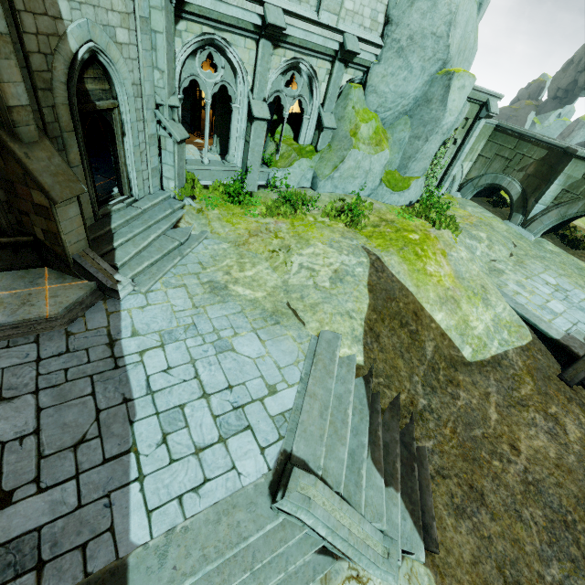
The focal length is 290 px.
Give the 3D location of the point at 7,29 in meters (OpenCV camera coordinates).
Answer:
(-4.57, -4.22, 4.70)

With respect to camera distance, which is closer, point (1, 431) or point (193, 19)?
point (1, 431)

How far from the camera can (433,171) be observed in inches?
561

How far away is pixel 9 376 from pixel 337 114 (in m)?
13.6

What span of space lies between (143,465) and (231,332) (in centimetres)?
327

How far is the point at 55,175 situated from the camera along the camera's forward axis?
231 inches

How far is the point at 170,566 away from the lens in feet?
13.2

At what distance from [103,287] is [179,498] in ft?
16.9

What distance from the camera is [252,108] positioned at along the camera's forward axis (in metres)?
10.3

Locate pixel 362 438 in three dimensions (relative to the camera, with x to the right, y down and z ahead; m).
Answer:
(1.51, 3.16, 6.33)

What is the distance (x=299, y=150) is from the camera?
42.4 feet

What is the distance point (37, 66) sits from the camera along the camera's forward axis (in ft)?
18.3

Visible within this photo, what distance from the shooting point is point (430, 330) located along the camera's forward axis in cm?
964

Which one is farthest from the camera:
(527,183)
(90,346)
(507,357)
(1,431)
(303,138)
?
(527,183)

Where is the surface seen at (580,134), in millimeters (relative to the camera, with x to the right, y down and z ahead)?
(37250, -20366, 37781)

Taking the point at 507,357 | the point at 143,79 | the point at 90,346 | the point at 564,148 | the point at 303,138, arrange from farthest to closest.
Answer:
1. the point at 564,148
2. the point at 303,138
3. the point at 507,357
4. the point at 143,79
5. the point at 90,346

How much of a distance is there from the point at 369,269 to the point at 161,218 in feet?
23.3

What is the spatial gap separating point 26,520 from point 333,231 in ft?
34.1

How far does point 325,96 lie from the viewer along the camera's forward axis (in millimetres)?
11812

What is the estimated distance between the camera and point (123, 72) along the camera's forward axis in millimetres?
7477

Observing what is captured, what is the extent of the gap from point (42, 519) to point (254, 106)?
11813 millimetres

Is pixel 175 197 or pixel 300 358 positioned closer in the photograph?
pixel 300 358

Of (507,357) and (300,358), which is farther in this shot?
(507,357)
